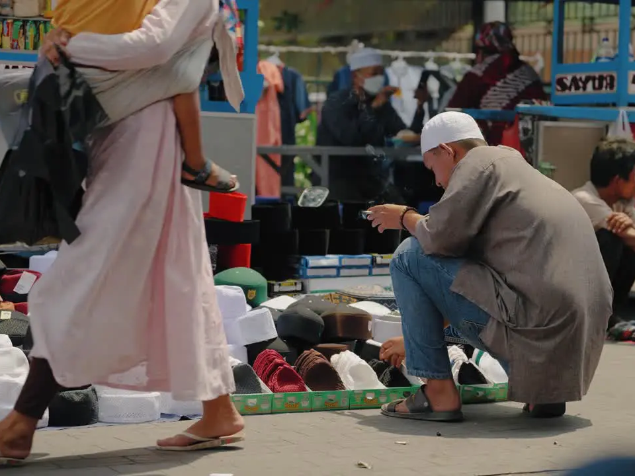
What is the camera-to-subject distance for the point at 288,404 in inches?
376

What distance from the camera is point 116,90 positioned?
7.38m

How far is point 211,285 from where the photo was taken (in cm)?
773

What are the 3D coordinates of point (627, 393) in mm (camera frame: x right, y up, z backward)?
(1343, -675, -10774)

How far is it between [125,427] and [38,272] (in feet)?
13.6

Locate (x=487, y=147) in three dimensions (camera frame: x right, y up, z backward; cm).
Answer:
(63, 33, -915)

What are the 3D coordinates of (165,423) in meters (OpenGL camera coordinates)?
(-0.55, -0.68, -9.09)

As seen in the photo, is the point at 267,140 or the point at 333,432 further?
the point at 267,140

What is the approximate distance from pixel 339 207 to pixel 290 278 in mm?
1688

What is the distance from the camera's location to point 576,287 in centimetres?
886

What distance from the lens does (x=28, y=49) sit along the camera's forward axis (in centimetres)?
1516

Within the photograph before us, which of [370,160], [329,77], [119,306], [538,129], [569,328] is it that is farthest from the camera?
[329,77]

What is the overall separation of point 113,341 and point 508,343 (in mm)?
2047

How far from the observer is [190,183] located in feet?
25.0

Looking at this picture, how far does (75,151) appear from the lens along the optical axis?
24.0 feet

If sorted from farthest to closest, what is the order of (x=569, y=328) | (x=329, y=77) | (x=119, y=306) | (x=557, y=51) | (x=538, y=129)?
(x=329, y=77)
(x=557, y=51)
(x=538, y=129)
(x=569, y=328)
(x=119, y=306)

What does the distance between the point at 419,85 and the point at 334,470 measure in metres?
19.3

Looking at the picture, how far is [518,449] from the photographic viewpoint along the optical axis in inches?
330

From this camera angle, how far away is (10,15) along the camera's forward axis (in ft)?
49.6

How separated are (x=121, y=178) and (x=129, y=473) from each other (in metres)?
0.87

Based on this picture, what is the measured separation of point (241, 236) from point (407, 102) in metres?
15.2

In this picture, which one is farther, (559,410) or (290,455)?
(559,410)

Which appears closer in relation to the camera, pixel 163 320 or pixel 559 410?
pixel 163 320
